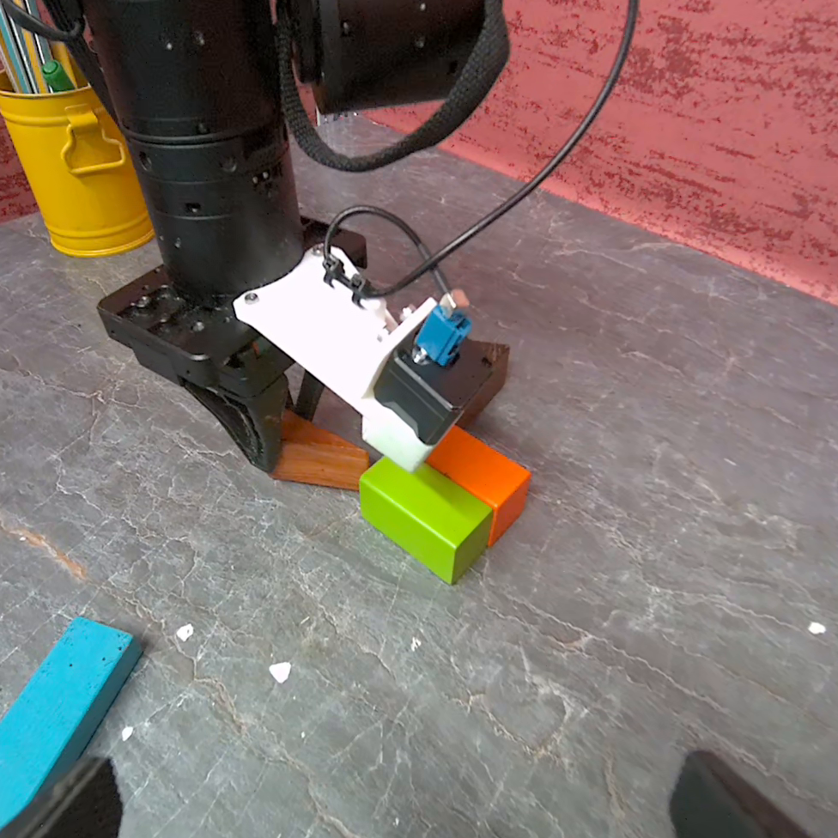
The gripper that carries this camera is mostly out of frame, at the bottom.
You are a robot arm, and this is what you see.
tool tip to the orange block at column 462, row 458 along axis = 20.1 cm
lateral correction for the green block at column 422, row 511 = right
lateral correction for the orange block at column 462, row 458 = right
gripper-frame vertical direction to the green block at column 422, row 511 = down
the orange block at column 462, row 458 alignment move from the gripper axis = 3.5 cm right; 3.9 cm down
